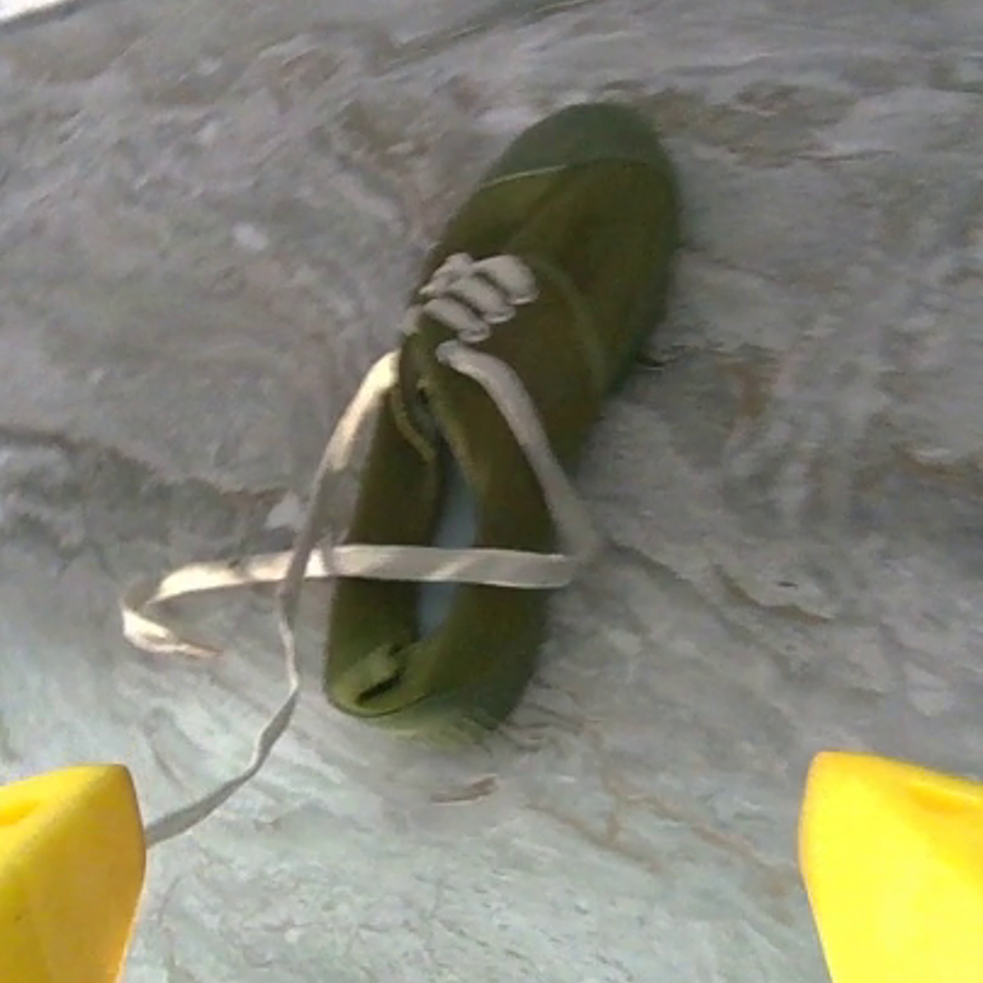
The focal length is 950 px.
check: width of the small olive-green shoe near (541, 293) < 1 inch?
Nope
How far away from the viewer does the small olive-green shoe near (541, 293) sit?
0.337 meters
